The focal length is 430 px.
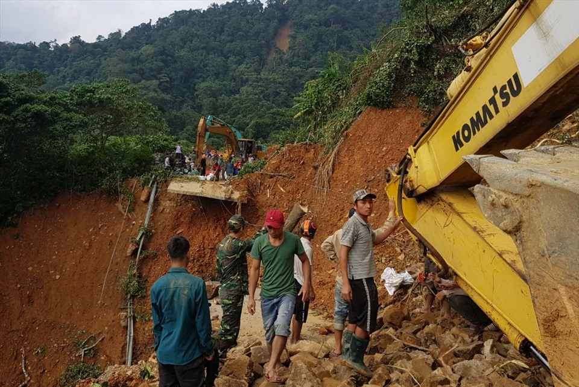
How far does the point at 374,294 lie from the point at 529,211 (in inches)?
87.2

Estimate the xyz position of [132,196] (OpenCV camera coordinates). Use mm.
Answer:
(-4497, 95, 12375)

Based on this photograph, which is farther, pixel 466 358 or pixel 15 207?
pixel 15 207

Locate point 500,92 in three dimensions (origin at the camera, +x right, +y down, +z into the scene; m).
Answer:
(1.21, -0.58, 2.47)

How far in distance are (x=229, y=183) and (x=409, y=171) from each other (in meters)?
8.71

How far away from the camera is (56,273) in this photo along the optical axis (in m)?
11.2

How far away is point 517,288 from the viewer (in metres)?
2.39

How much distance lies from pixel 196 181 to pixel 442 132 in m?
9.54

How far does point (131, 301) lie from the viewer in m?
10.7

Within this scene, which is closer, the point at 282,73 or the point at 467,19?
the point at 467,19

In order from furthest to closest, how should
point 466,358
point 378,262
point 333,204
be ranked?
point 333,204 → point 378,262 → point 466,358

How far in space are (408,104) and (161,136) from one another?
1433cm

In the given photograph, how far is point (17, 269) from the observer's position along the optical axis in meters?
11.2

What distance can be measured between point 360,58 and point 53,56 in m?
72.4

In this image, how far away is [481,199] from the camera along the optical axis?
1991 millimetres

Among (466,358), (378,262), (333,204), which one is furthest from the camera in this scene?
(333,204)

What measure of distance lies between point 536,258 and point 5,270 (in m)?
12.7

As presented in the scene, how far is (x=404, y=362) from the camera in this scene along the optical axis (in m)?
3.52

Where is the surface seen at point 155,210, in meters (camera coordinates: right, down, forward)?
(-3.78, 0.48, 12.19)

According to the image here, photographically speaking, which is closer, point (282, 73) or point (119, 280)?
point (119, 280)

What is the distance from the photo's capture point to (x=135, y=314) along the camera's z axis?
34.1 ft

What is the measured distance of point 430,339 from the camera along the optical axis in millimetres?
4305

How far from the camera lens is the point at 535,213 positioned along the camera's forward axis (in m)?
1.73
